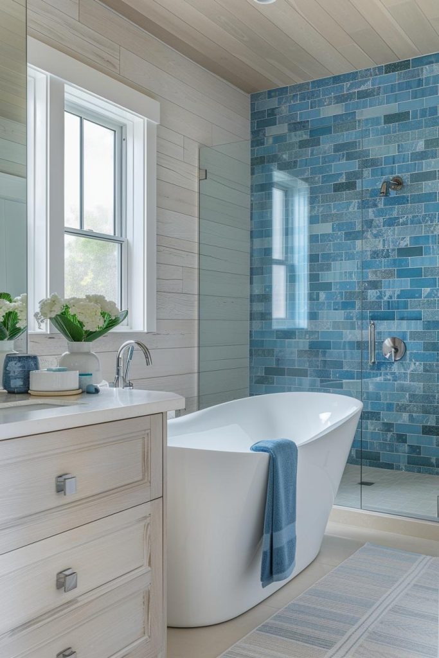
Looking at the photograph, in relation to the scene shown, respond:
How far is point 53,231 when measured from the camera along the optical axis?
2828 millimetres

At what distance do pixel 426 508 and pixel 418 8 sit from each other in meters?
2.64

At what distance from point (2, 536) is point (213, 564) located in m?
1.13

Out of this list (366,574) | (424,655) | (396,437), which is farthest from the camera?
(396,437)

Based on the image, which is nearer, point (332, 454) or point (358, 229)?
point (332, 454)

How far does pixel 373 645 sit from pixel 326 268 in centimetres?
201

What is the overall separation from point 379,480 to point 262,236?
158 cm

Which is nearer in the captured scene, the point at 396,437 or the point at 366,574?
the point at 366,574

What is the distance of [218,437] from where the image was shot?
10.5 feet

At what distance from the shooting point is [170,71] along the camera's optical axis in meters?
3.65

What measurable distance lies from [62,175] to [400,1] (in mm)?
1934

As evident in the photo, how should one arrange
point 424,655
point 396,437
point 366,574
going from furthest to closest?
point 396,437, point 366,574, point 424,655

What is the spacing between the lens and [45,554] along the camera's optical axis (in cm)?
140

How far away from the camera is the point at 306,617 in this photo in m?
2.36

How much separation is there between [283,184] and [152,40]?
1.10m

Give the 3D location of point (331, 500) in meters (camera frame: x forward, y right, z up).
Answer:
(2.96, 0.54, -0.82)

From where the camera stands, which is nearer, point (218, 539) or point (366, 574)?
point (218, 539)

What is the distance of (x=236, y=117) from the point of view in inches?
171

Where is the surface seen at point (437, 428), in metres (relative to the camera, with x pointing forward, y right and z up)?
(3.32, 1.17, -0.54)

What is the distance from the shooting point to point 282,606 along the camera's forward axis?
246 cm

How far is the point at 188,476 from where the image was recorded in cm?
218

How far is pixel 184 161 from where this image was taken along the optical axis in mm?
3812

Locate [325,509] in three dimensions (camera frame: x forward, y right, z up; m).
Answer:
(2.91, 0.50, -0.85)
